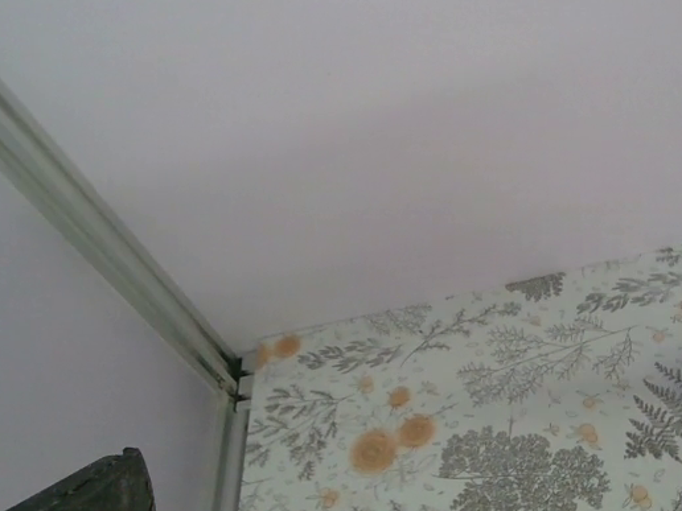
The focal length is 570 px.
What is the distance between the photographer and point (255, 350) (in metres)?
0.634

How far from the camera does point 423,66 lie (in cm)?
39.2

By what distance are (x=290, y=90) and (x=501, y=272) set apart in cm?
27.2

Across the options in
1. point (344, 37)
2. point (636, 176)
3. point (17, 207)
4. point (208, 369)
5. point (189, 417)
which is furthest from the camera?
point (208, 369)

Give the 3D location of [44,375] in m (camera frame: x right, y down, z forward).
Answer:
(-0.199, 0.082, 0.405)

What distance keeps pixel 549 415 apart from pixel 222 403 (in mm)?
324

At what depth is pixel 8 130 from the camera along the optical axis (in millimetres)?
405

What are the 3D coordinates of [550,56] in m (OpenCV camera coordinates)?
(0.145, -0.138, 0.385)

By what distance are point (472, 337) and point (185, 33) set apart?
13.58 inches

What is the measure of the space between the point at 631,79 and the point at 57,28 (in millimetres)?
385

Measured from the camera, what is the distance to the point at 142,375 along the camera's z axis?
1.652 feet

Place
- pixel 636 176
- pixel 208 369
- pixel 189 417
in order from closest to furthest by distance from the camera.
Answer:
pixel 636 176
pixel 189 417
pixel 208 369

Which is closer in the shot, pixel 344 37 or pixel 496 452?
pixel 344 37

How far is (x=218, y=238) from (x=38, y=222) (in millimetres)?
135

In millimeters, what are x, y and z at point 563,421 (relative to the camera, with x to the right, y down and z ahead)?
(181, 135, 443)

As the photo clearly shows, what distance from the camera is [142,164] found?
0.455 m

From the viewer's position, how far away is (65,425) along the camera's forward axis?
16.16 inches

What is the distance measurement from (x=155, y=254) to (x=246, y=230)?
0.289 ft

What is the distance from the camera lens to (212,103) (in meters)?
0.415

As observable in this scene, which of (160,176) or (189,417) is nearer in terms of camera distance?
(160,176)

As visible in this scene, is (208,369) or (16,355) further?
(208,369)

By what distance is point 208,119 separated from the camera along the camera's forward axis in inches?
16.73

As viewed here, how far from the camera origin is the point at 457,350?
0.525 m
